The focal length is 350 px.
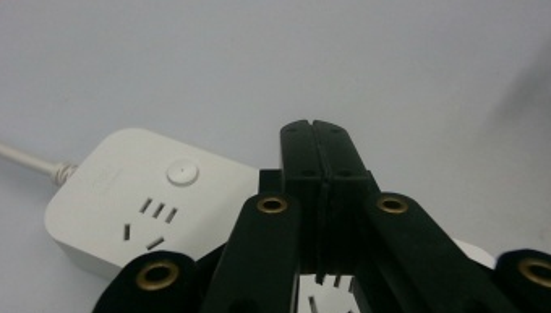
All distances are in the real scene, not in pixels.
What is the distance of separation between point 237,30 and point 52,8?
153mm

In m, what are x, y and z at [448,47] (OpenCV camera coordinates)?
(0.156, -0.098, 0.315)

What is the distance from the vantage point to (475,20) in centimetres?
35.1

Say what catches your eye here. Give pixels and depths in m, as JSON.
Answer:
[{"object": "white power strip", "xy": [136, 205], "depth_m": 0.160}]

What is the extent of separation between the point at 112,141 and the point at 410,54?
24.8cm

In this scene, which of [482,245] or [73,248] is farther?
[482,245]

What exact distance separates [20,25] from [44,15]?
2.0cm

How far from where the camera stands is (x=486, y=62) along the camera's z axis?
307 millimetres

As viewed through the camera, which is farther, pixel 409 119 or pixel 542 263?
pixel 409 119

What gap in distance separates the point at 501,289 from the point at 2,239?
0.697ft

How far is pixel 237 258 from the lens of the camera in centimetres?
6.1

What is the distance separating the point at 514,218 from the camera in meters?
0.209

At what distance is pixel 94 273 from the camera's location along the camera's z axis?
0.167 meters

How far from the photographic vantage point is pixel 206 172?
17.4 centimetres

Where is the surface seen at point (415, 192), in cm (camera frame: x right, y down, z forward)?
(8.7, 2.2, 21.5)

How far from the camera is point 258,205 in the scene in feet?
0.251

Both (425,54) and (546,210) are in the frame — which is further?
(425,54)

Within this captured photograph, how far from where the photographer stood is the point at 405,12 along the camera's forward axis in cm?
34.8
